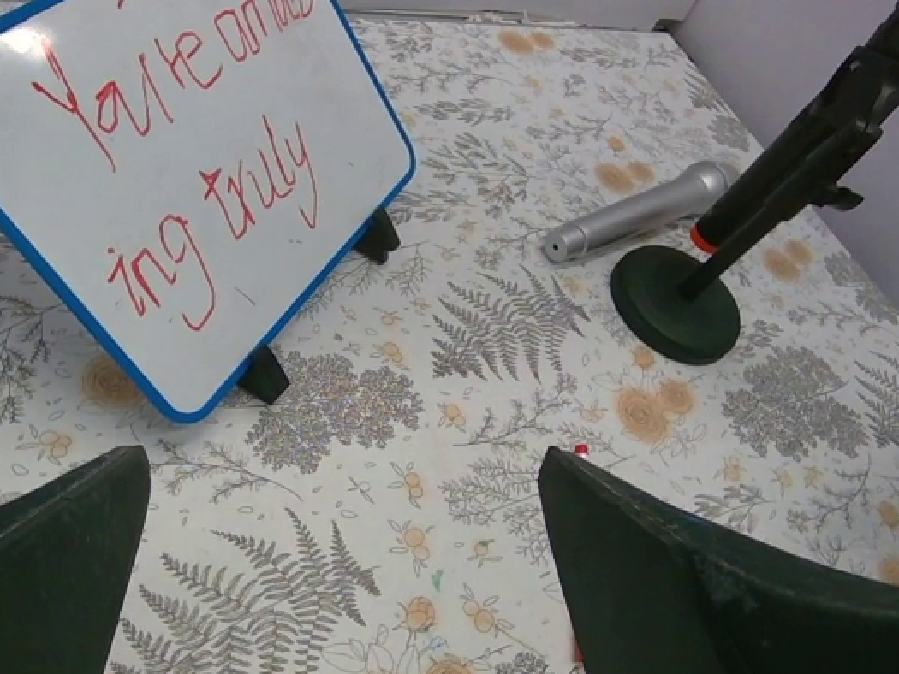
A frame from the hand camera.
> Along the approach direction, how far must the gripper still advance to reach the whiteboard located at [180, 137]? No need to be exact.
Looks like 263 mm.
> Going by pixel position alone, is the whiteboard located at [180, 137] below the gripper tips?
No.
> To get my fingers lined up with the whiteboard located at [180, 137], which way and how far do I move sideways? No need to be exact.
Maybe 96 mm left.
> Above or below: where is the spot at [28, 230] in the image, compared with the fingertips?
The spot at [28, 230] appears above the fingertips in the image.
